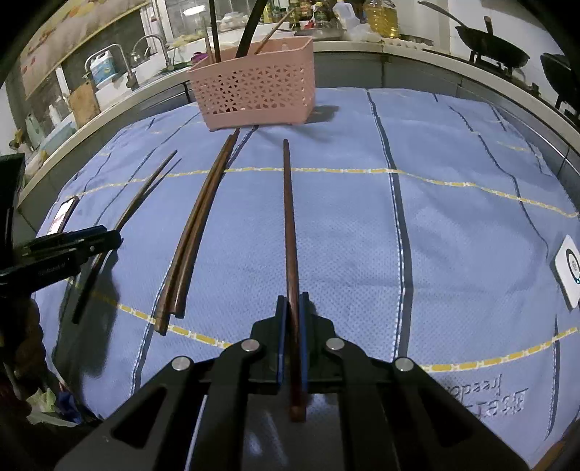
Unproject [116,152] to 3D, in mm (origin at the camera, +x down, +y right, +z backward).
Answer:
(-203, -373, -332)

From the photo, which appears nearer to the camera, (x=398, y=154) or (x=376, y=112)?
(x=398, y=154)

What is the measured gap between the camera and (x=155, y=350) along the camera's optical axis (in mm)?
121

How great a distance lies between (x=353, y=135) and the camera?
22.3 centimetres

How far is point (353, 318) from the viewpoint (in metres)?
0.118

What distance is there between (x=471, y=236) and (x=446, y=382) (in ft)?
0.352

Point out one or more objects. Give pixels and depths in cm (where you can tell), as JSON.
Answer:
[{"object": "white card", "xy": [570, 266]}, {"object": "dark brown chopstick", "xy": [290, 217], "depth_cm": 16.4}]

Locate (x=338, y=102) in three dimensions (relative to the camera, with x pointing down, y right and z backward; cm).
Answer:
(-23.9, 7.6, -30.5)

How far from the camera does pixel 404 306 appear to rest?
115 millimetres

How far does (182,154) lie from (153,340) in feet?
0.768

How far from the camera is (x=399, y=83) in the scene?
0.595 meters

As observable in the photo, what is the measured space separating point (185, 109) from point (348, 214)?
47.5cm

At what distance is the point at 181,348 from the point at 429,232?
18.7 centimetres

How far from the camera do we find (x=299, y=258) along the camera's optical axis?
0.473ft

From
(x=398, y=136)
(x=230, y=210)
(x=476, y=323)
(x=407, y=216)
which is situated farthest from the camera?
(x=398, y=136)

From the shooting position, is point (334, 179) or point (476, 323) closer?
point (476, 323)

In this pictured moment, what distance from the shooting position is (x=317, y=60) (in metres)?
0.568

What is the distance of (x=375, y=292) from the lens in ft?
0.402
